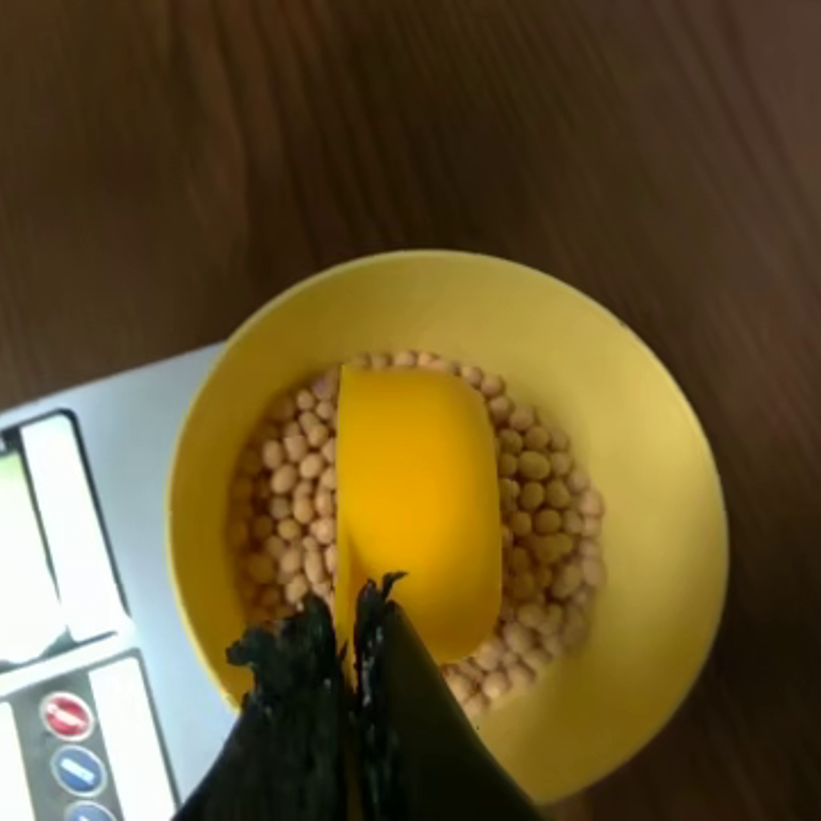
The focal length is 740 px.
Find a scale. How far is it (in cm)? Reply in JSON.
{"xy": [80, 717], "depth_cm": 20.0}
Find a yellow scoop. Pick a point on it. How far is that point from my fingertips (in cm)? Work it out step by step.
Where the fingertips would meet: at (322, 678), depth ≈ 9.5 cm
Yellow scoop: at (413, 432), depth ≈ 13.5 cm
Ahead = object depth - fingertip depth = 13.5 - 9.5 = 4.0 cm
Right of the fingertips ≈ 1.7 cm
Down from the fingertips ≈ -3.0 cm
Distance = √(ahead² + right² + down²) = √(4.0² + 1.7² + (-3.0)²) = 5.3 cm
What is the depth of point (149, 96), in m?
0.279
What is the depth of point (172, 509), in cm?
15.5
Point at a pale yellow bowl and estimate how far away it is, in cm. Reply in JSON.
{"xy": [464, 306], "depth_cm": 18.4}
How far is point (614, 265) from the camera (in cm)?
26.9
